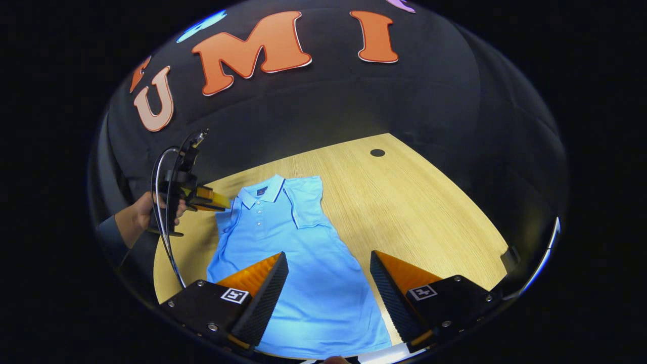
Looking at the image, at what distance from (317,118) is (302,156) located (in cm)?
17.6

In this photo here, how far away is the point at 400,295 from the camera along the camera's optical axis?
0.067 metres

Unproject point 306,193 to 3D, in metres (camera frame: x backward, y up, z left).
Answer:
(-0.429, -0.023, 0.047)

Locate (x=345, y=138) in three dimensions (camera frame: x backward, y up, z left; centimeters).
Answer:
(-62.0, 21.5, -8.5)

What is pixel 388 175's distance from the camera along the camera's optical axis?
17.47 inches

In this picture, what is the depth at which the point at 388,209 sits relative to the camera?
0.356 m

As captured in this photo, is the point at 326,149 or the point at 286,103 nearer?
the point at 286,103

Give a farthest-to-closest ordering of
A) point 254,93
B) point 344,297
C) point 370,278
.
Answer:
point 254,93 → point 370,278 → point 344,297

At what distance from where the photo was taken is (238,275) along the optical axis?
9.1cm

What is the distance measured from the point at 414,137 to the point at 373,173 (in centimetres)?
41.1

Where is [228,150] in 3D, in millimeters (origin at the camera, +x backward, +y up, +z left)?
(-508, 149, 353)

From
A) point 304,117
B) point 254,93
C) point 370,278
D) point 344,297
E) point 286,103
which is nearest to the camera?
point 344,297

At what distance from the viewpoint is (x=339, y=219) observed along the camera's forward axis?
1.174ft

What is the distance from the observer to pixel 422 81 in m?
0.418

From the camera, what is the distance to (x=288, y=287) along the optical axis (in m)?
0.241

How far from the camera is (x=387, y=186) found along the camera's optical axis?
411mm

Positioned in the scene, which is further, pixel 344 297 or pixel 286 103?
pixel 286 103

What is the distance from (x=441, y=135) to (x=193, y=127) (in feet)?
3.326

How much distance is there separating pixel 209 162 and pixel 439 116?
3.393 ft

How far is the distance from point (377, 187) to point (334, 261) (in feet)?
0.801

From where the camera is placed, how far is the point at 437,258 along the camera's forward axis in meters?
0.233

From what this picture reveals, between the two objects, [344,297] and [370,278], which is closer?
[344,297]

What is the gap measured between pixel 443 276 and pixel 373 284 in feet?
0.469
